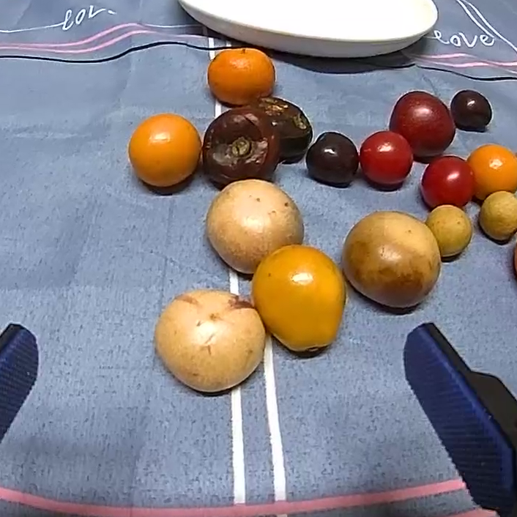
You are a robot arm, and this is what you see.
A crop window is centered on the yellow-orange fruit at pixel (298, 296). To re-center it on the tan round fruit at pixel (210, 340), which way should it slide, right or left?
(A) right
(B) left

(B) left

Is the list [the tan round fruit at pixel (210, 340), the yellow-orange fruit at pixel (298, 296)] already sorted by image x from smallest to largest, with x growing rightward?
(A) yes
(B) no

(A) yes

